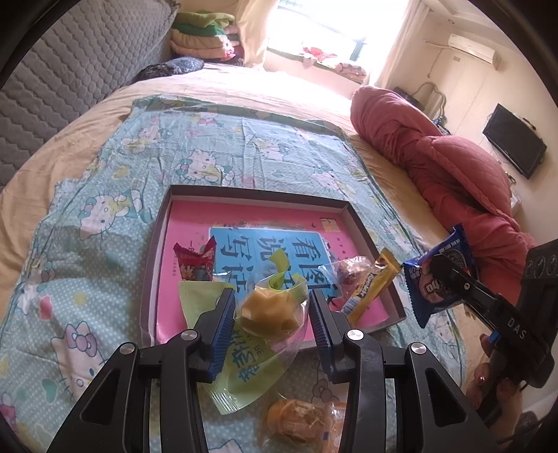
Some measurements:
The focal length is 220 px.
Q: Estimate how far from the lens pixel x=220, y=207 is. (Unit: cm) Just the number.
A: 31.1
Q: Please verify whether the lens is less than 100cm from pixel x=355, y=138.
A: Yes.
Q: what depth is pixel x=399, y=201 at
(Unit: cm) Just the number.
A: 52.4
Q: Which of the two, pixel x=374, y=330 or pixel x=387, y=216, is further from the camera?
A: pixel x=387, y=216
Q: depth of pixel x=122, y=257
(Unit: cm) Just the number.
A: 21.2
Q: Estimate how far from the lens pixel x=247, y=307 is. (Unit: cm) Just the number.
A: 10.5
